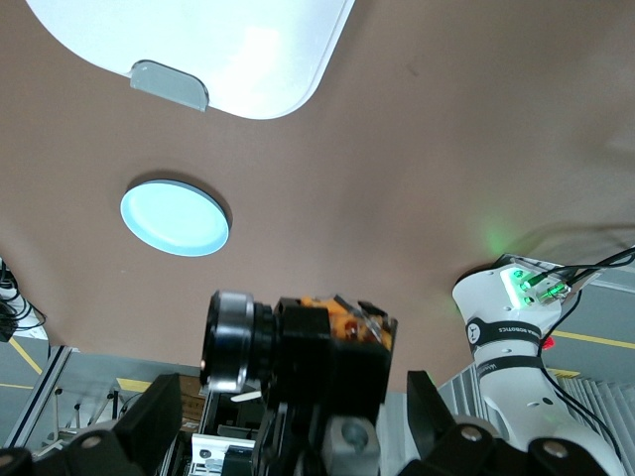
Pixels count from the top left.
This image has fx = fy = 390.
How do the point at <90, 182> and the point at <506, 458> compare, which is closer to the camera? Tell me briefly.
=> It looks like the point at <506, 458> is nearer.
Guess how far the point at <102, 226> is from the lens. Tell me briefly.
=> 0.715 meters.
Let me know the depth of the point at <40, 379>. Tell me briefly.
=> It's 1.099 meters away.
